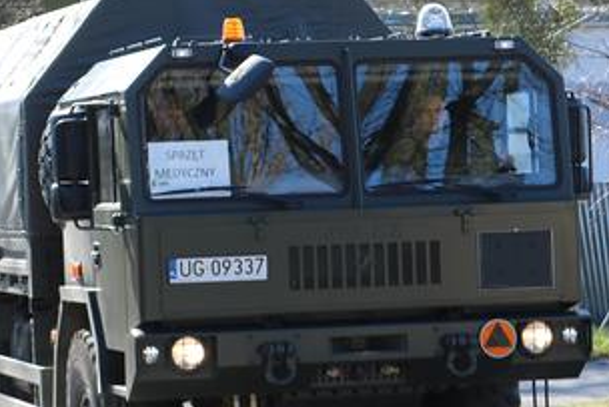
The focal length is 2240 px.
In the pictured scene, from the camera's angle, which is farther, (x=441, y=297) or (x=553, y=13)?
(x=553, y=13)

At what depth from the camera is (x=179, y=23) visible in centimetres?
1376

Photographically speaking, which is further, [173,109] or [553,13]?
[553,13]

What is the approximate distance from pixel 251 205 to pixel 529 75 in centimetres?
172

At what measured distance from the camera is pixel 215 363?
37.4ft

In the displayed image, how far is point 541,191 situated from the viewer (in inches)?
473

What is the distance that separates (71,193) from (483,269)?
7.30 ft

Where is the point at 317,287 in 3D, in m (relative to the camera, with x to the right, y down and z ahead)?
(0.07, 0.44, 11.65)

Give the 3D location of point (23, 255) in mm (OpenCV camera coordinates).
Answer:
(-1713, 317, 13581)

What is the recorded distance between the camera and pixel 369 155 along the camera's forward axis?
11.9 meters

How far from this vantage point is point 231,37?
11.7m

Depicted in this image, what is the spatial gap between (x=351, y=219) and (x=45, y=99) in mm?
2684

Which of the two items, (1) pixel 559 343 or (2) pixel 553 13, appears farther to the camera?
(2) pixel 553 13

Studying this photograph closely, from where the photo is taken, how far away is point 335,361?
1157 centimetres

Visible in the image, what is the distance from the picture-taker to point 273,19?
13.9 meters

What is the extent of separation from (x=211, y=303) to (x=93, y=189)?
1.05 meters

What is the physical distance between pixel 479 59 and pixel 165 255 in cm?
204

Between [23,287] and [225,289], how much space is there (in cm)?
254

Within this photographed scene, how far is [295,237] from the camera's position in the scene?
1160 centimetres

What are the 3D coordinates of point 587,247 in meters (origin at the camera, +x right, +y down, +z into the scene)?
(3.65, 0.57, 29.10)

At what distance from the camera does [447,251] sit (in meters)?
11.8
